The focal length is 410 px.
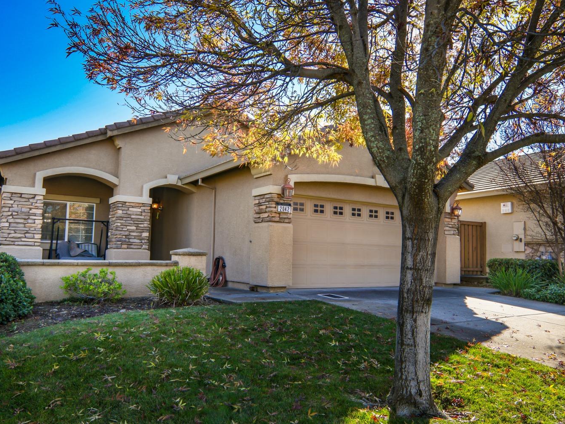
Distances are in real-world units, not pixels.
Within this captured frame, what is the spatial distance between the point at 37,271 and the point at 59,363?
3553mm

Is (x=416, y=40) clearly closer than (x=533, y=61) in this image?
No

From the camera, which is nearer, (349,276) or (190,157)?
(349,276)

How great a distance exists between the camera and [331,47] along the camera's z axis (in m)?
6.99

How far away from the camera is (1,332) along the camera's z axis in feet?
18.2

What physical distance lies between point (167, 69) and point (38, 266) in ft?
15.2

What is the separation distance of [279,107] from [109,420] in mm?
4824

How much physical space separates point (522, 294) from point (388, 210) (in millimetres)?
3791

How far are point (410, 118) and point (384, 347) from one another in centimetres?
395

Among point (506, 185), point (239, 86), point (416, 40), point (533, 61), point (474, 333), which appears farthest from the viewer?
point (506, 185)

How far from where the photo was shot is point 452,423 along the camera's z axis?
349cm

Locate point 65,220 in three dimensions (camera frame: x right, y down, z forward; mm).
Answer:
(-6404, 244, 11971)

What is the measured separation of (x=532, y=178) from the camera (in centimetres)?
1203

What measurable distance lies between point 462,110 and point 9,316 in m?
7.37

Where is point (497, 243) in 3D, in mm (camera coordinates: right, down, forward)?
(7294, 1055, 14019)

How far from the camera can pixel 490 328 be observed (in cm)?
639

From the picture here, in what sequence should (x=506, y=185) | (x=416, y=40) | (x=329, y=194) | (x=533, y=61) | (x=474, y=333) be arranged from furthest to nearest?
(x=506, y=185)
(x=329, y=194)
(x=416, y=40)
(x=474, y=333)
(x=533, y=61)

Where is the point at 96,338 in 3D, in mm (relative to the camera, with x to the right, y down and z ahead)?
(-2304, 1564, 5041)

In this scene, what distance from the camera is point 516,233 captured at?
1336cm

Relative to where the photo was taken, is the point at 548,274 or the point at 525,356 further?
the point at 548,274

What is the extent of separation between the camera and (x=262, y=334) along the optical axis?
564 centimetres

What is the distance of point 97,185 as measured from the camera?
13.4 metres

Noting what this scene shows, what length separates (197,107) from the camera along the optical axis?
5258mm
